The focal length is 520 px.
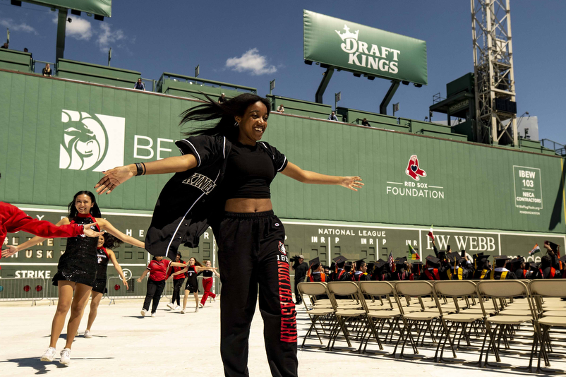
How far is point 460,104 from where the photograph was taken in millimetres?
41482

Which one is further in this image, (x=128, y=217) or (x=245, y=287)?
(x=128, y=217)

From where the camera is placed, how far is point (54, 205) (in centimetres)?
2266

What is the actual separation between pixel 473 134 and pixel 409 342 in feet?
112

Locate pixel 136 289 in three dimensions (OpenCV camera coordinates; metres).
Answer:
(-6.40, 4.41, 22.95)

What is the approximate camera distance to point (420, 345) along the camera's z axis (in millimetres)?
7705

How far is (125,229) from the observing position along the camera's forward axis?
78.3ft

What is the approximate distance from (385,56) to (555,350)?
31.8 metres

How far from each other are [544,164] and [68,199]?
100ft

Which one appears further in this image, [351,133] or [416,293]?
[351,133]

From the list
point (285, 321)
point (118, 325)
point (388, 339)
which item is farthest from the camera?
point (118, 325)

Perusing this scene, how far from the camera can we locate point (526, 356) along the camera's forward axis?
6300mm

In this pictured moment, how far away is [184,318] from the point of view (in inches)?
502

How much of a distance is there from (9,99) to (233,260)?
2304cm

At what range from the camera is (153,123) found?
2515 centimetres

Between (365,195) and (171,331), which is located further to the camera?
(365,195)

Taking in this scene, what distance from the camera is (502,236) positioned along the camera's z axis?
109ft

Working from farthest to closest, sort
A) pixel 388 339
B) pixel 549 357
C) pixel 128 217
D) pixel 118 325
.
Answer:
pixel 128 217 → pixel 118 325 → pixel 388 339 → pixel 549 357

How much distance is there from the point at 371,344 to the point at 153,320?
5.95 m

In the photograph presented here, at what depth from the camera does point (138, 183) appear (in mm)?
24516

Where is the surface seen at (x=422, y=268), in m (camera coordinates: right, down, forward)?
(3.76, 2.17, 14.03)

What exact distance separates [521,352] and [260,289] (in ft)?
15.9

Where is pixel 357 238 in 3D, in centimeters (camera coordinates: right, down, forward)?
(408, 277, 2853)
